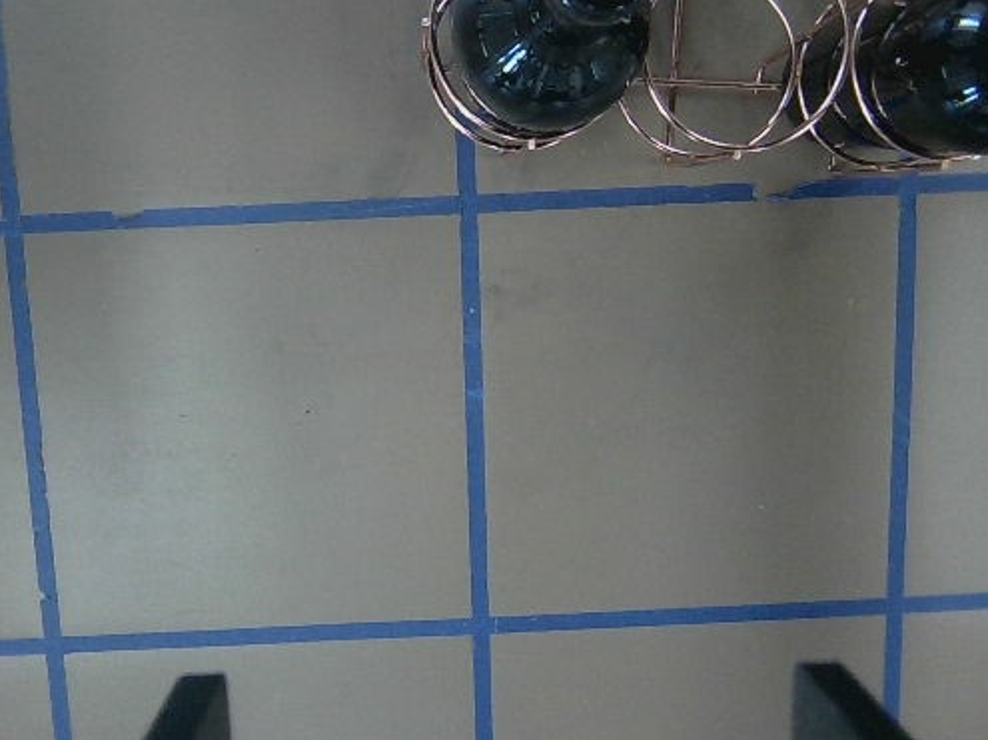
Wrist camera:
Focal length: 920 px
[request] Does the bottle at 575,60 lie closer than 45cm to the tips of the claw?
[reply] Yep.
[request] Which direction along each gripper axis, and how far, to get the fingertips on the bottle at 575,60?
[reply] 3.4cm right, 14.0cm up, 15.9cm forward.
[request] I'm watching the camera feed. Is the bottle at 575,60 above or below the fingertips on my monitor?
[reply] Above.
